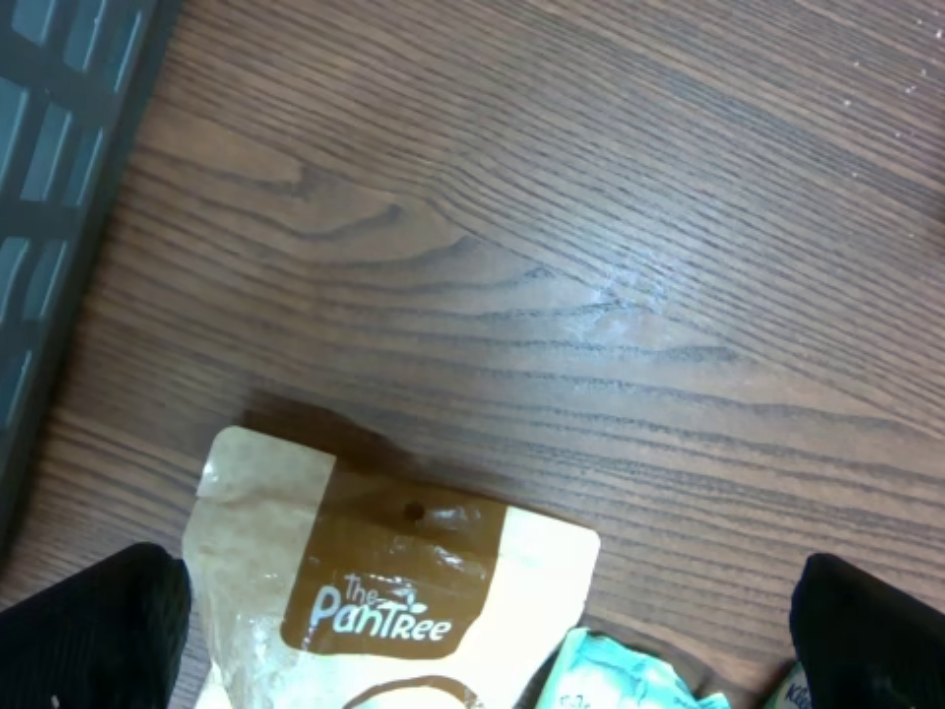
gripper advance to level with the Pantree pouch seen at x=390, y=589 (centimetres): 9.7
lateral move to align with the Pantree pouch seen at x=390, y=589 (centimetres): left by 3.2
